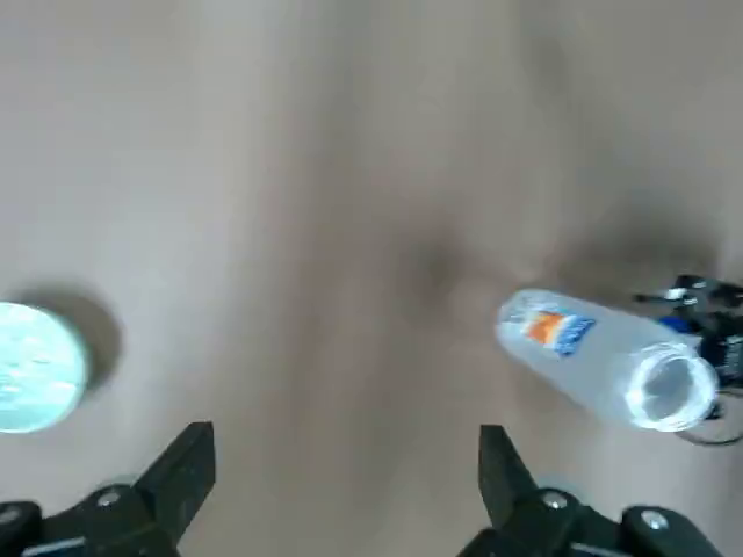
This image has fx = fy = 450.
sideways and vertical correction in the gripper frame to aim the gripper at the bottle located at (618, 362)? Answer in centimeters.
It's 19.0 cm to the right and 3.1 cm down.

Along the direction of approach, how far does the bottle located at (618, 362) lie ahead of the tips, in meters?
Around 0.184 m forward.

